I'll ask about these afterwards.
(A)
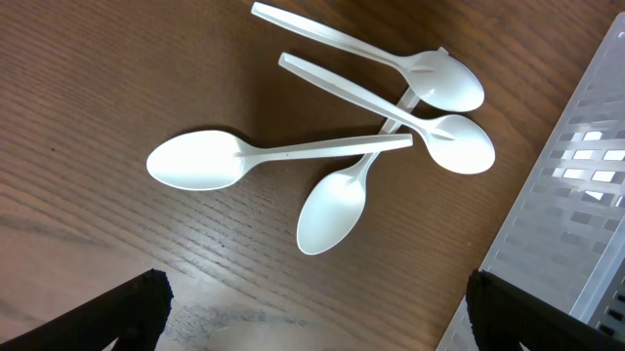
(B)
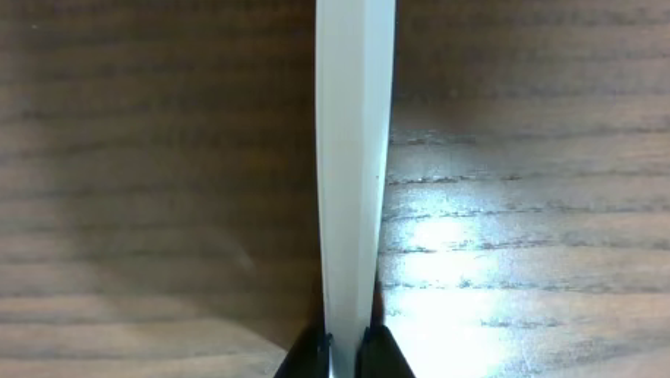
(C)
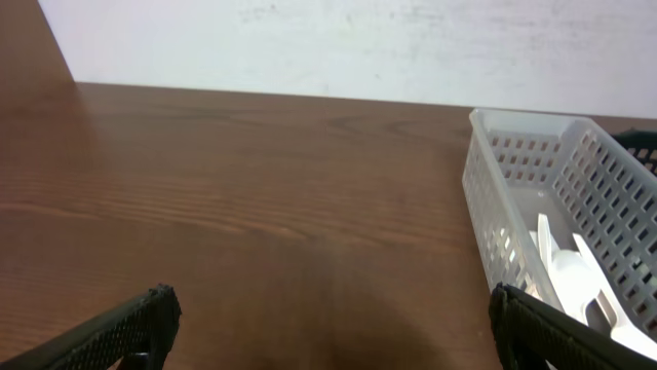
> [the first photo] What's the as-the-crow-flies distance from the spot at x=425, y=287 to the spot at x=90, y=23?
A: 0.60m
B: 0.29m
B: 0.29m
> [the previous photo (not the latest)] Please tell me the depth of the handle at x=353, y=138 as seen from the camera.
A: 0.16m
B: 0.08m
B: 0.08m
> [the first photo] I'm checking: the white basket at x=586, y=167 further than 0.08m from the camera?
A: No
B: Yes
B: Yes
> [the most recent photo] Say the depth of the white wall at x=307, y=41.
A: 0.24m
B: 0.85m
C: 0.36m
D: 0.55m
D: 0.55m
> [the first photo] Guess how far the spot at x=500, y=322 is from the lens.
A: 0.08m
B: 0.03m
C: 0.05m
A: 0.08m
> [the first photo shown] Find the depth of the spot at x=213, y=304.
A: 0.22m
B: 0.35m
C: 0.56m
A: 0.22m
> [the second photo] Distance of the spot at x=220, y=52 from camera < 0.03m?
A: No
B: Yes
A: No
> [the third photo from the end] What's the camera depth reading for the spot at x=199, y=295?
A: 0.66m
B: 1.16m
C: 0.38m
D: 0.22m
D: 0.22m
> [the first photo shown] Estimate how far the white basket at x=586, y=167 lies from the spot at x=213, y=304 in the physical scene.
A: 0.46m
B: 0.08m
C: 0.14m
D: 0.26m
D: 0.26m
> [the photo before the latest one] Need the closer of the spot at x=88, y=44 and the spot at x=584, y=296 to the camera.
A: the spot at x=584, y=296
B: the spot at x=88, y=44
B: the spot at x=88, y=44
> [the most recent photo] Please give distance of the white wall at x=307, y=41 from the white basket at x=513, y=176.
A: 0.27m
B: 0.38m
B: 0.38m
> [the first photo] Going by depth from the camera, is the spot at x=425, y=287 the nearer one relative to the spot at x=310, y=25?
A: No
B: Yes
A: No
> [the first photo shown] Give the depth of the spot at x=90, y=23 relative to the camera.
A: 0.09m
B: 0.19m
B: 0.19m
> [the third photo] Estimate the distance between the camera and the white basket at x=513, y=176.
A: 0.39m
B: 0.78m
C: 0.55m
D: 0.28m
A: 0.39m
